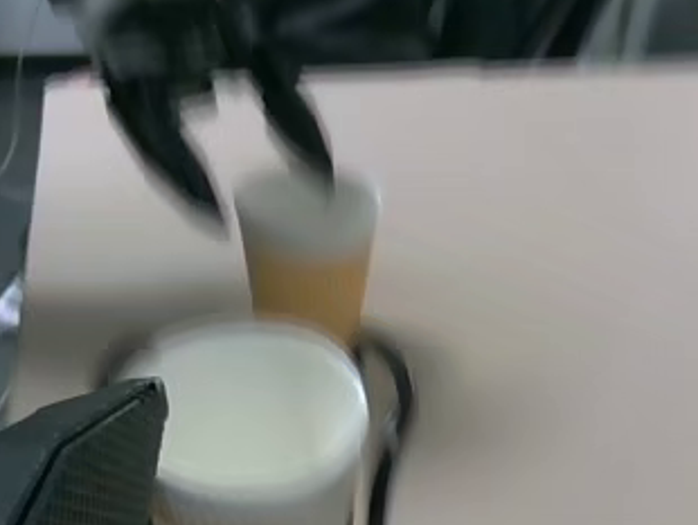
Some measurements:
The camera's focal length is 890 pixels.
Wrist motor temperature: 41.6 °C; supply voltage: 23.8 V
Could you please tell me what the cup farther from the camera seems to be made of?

Paper or cardboard

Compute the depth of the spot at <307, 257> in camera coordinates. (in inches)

16.1 in

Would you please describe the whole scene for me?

Two cups stand one behind the other on a pale tabletop, and the nearer one has a dark, curved object around it. A dark gripper reaches down from the top over the farther cup, which is white above and orange-brown below, and another dark piece juts in at the lower left. The picture is blurry, and the background beyond the table is mostly dark.

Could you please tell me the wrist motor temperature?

41.6 °C

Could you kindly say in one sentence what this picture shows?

A blurry view of a dark gripper reaching toward one of two cups on a pale table.

